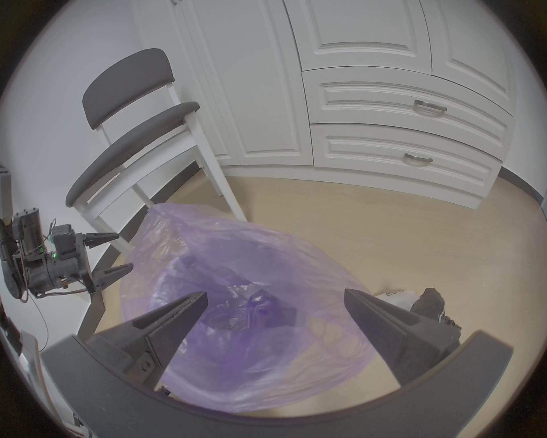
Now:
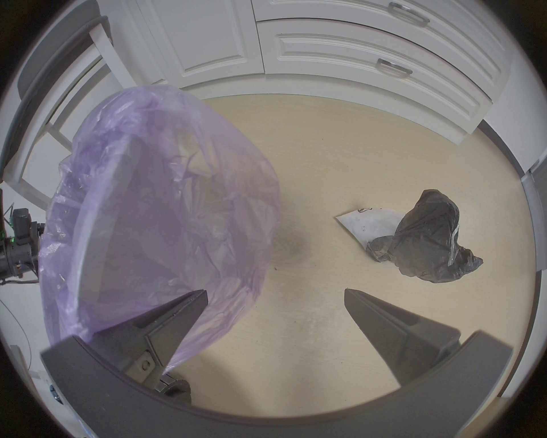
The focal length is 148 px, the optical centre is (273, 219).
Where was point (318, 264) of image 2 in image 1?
[354, 332]
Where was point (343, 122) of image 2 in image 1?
[377, 211]
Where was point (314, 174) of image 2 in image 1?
[355, 262]
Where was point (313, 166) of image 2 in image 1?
[354, 255]
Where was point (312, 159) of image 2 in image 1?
[352, 248]
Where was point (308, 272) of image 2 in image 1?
[347, 337]
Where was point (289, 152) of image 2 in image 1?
[335, 242]
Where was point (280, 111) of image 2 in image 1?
[326, 201]
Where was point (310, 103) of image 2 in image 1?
[349, 193]
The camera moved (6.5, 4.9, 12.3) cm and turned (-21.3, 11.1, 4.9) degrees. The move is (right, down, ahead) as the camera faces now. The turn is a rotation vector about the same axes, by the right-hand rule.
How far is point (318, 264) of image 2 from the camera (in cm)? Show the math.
Same point in image 1: (354, 332)
Lens distortion: too large to triangulate
Depth ≈ 24.2 cm
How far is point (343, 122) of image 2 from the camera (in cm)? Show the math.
Same point in image 1: (377, 211)
Lens distortion: too large to triangulate
Depth ≈ 35.8 cm
